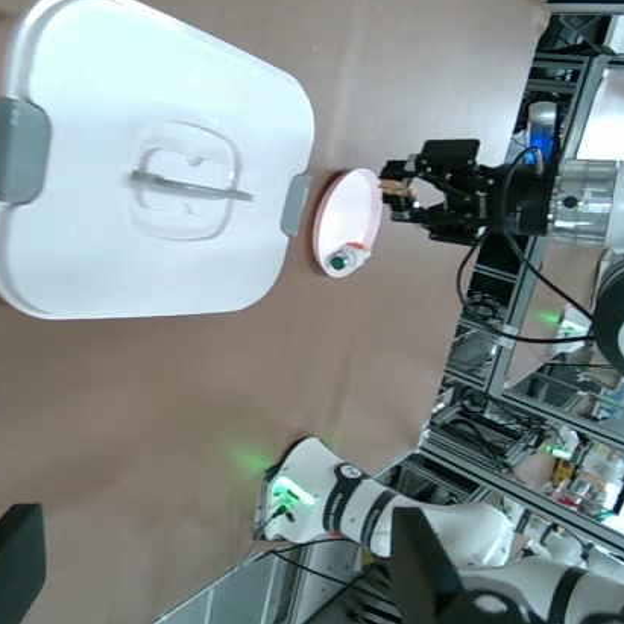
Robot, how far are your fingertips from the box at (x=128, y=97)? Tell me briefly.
The gap is 13.9 inches.
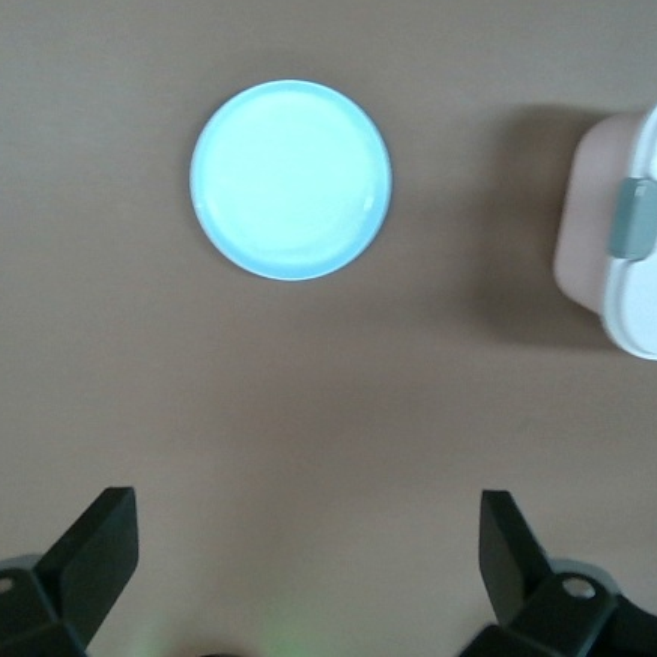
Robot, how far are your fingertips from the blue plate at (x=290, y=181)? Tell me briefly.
The gap is 17.4 inches.
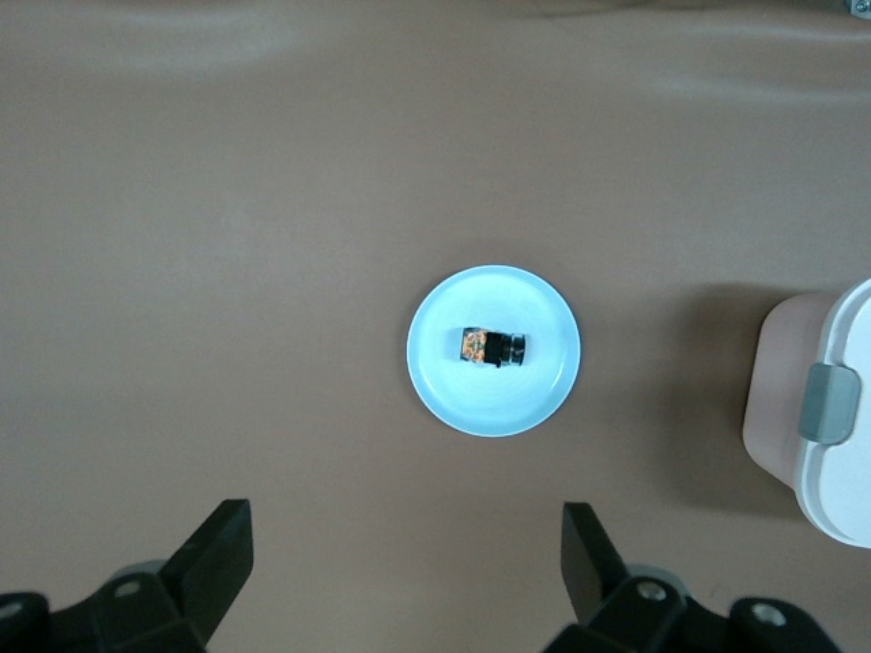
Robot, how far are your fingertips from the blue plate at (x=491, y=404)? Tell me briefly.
The gap is 16.9 inches.
